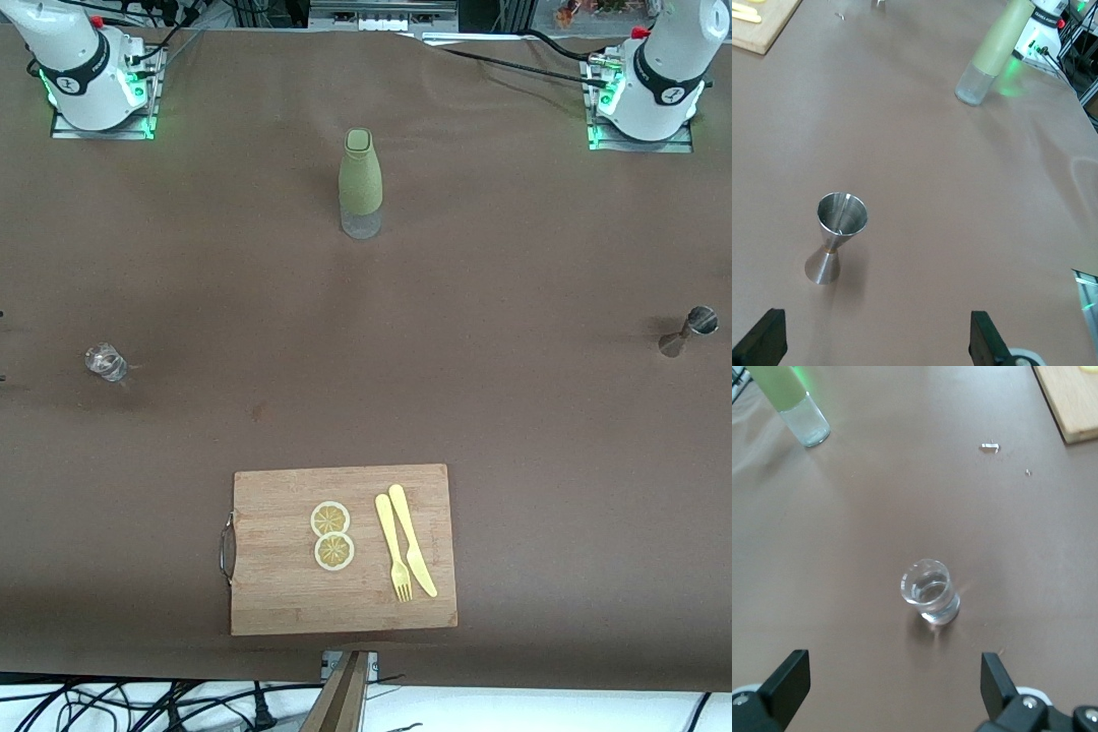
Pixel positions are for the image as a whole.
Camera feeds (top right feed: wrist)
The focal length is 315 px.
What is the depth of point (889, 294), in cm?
37.7
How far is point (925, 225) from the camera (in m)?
0.465
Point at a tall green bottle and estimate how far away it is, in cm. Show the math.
Position in the image: (995, 49)
Opposite edges: (981, 42), (1008, 58)
Apparent size = √((1008 - 981)² + (58 - 42)²) = 31 px
Physical size ≈ 6.8 cm
Depth = focal length · physical size / apparent size = 315 · 6.8 / 31 = 69.1 cm
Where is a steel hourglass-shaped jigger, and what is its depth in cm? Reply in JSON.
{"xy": [838, 244], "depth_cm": 29.7}
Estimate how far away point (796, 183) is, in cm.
43.0
